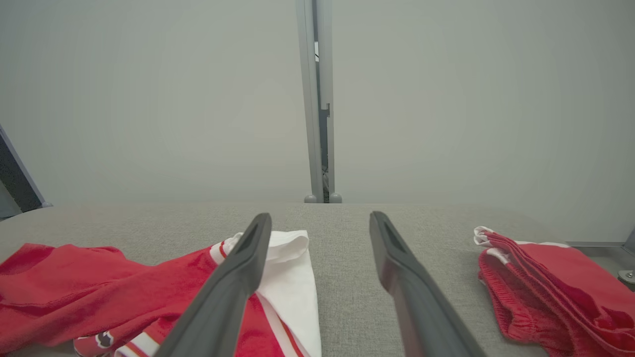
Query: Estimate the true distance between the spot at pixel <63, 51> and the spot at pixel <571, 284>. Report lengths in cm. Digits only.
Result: 106.7
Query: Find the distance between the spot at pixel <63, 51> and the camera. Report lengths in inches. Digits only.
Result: 24.0
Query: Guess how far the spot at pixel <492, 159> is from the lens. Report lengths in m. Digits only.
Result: 0.653
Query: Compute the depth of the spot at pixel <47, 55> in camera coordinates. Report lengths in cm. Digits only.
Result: 61.3
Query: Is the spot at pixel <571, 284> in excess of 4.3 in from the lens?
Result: Yes
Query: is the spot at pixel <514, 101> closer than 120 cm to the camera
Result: Yes
